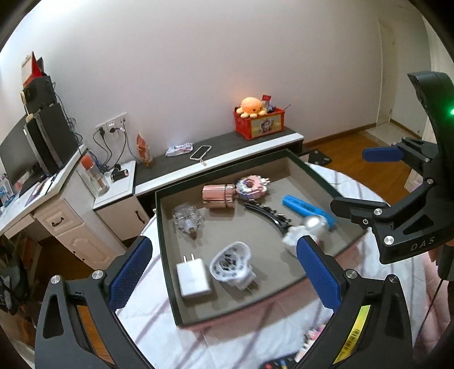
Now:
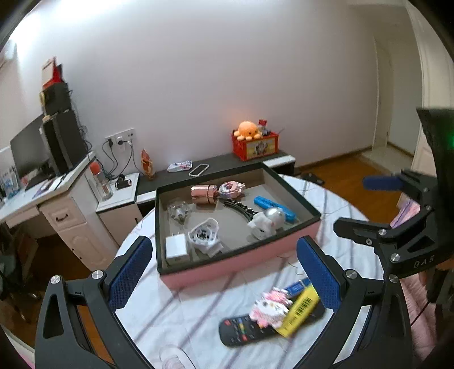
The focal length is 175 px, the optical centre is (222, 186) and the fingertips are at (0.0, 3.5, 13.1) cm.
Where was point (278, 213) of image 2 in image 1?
[322, 225]
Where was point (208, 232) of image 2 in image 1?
[235, 257]
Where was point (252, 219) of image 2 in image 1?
[288, 232]
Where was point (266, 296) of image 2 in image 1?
[313, 335]
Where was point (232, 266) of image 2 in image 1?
[269, 301]
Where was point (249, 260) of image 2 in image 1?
[290, 290]
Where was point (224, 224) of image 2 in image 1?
[249, 237]
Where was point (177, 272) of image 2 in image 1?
[203, 323]
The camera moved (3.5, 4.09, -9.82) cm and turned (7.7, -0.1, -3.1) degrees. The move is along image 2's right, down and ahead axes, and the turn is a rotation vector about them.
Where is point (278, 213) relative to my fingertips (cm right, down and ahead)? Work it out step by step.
In image 1: (322, 225)
Lens distortion: too large to triangulate
Estimated depth ≈ 29.9 cm
Right of the camera ≈ 10.0 cm
Down from the camera ≈ 4.7 cm
From the fingertips = (right, down, depth) - fingertips = (10.0, 4.7, 29.9) - (0.0, 3.5, 13.1) = (10.0, 1.2, 16.8) cm
Is that point where the fingertips would close? no
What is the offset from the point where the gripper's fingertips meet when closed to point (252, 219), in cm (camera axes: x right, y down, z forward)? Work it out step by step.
In image 1: (288, 232)
Lens distortion: small
With the camera's turn undone = (288, 232) rotated by (-7.7, 0.1, 3.1) degrees = (288, 262)
Disparity in y = 262 - 219 = 43 px
Pixels from centre = 262 - 186 = 76 px
Depth = (focal length · move down - pixels from centre · move ahead) / disparity = (175 · 4.09 - 76 · (-9.82)) / 43 = (715.75 - (-746.32)) / 43 = 1462.07 / 43 = 34.0 cm
Right of the camera = (x - centre x) · depth / focal length = (252 - 222) · 34.0 / 175 = 5.8 cm
Down from the camera = (y - centre y) · depth / focal length = (219 - 186) · 34.0 / 175 = 6.4 cm
From the fingertips = (right, down, depth) - fingertips = (5.8, 6.4, 34.0) - (0.0, 3.5, 13.1) = (5.8, 2.9, 20.9) cm
Is that point where the fingertips would close? no
